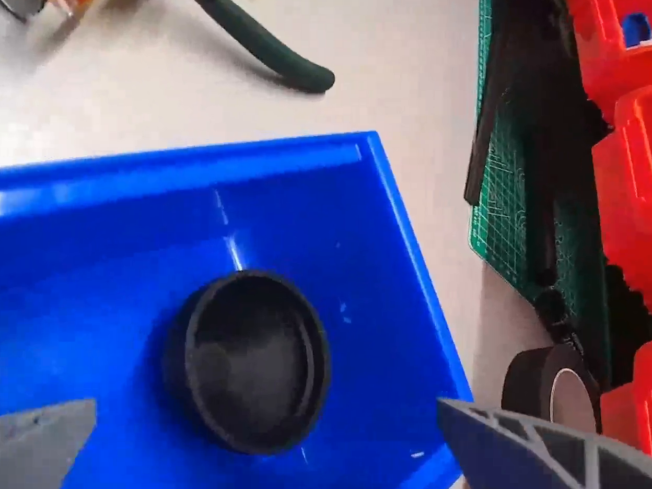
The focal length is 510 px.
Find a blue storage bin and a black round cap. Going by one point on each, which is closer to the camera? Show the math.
Blue storage bin: at (12, 219), depth ≈ 8.8 cm
Black round cap: at (248, 359), depth ≈ 16.7 cm
Depths: 8.8 < 16.7
Closer: blue storage bin
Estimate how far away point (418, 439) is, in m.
0.159
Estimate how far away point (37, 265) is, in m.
0.134
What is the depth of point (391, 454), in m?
0.158
